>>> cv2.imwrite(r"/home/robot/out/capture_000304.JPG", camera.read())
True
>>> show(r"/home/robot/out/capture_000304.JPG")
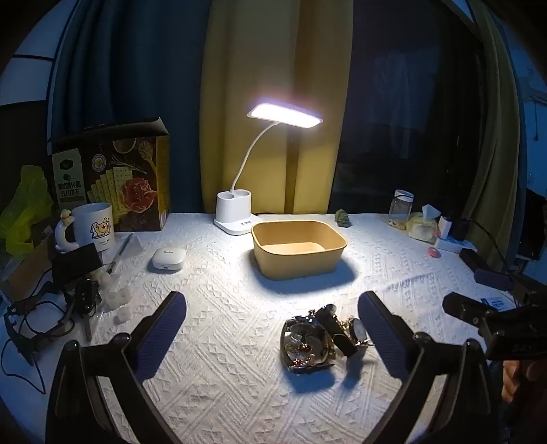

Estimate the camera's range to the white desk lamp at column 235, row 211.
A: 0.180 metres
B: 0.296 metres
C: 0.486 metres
C
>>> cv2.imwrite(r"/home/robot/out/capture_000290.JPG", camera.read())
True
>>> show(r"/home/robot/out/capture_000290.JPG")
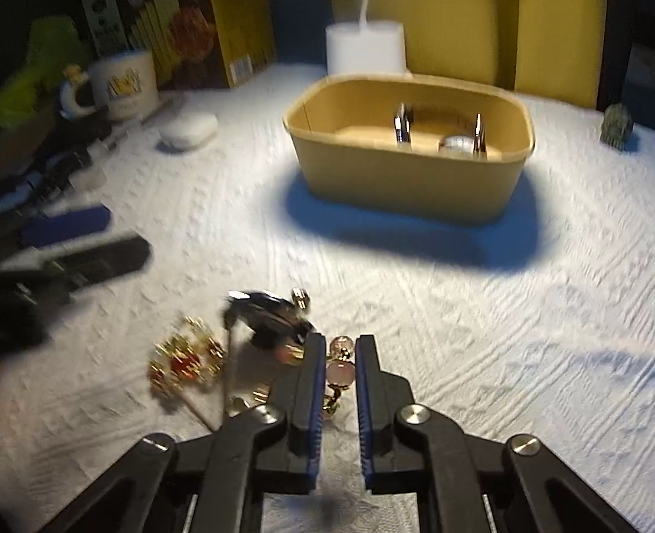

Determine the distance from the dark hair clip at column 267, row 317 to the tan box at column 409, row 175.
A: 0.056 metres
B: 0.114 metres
B
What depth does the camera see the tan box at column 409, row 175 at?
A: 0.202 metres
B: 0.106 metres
A
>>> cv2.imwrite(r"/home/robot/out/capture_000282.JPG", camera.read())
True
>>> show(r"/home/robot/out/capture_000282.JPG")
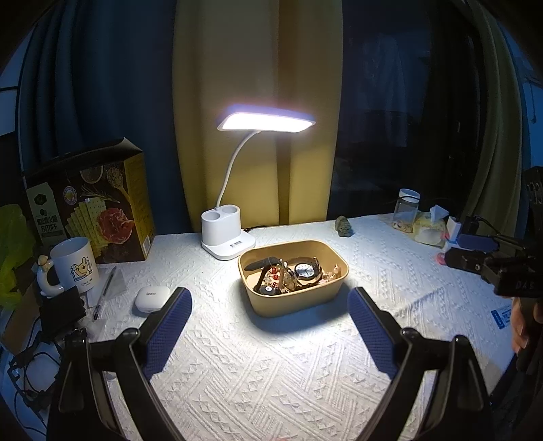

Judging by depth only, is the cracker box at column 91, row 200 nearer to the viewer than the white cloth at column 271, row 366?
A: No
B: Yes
A
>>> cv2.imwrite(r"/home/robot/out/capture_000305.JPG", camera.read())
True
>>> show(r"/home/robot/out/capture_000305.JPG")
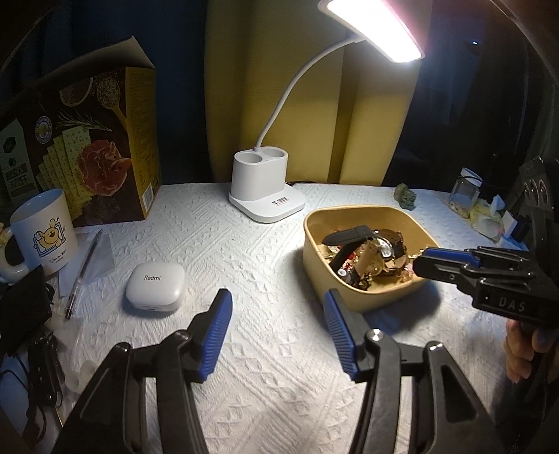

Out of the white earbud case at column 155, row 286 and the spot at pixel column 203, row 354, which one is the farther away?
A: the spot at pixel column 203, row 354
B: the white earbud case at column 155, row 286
B
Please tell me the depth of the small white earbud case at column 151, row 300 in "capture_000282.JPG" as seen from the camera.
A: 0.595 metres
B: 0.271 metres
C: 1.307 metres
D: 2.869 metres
B
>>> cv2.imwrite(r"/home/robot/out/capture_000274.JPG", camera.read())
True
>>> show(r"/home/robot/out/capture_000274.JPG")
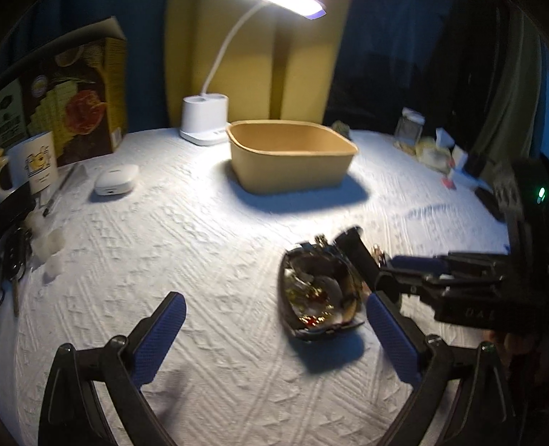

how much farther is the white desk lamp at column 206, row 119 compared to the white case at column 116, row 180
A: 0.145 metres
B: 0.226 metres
A
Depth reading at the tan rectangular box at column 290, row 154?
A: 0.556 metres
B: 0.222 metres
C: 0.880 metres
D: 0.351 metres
B
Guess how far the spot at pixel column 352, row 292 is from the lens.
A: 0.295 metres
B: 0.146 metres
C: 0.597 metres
B
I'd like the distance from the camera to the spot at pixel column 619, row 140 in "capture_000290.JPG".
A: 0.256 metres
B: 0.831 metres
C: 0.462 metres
A
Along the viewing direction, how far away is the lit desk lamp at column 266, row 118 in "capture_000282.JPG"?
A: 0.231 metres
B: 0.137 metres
A
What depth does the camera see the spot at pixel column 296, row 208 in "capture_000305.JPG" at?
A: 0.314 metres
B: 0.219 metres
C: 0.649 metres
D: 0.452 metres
A
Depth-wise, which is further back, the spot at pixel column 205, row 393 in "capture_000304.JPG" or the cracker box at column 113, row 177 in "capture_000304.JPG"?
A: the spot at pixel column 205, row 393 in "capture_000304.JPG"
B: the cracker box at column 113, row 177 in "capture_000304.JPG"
B
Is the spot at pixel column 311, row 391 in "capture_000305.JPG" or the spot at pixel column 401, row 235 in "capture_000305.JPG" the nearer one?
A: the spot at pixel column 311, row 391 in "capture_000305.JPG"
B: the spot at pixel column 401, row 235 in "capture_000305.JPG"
A
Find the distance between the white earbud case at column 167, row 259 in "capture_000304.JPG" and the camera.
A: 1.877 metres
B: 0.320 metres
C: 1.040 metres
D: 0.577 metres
B
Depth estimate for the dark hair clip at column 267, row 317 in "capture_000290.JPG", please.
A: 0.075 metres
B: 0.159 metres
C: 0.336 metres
B
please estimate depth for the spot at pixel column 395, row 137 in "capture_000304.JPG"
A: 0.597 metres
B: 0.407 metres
A
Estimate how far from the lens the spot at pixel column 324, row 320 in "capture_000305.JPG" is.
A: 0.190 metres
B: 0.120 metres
A
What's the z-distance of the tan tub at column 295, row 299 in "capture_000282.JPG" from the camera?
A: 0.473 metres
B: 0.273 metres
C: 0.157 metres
B
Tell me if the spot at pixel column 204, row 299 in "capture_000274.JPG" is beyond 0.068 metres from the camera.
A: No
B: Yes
B
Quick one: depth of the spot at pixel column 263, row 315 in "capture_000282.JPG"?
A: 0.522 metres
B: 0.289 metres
B
